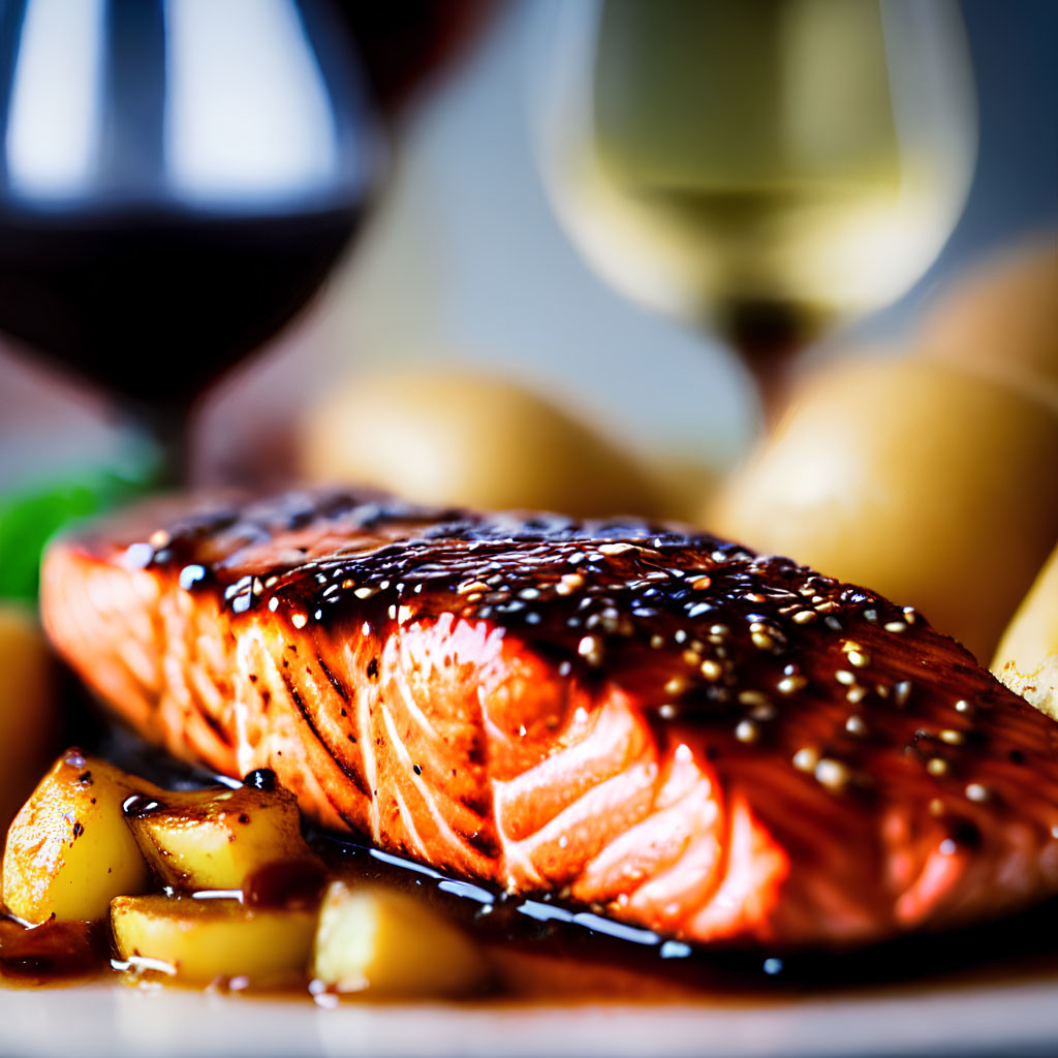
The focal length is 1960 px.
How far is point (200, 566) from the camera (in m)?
0.298
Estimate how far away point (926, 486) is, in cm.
33.0
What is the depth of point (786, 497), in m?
0.338
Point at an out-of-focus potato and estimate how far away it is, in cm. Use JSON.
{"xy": [469, 445], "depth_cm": 38.1}
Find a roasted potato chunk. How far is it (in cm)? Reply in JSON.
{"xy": [212, 938], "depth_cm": 25.0}
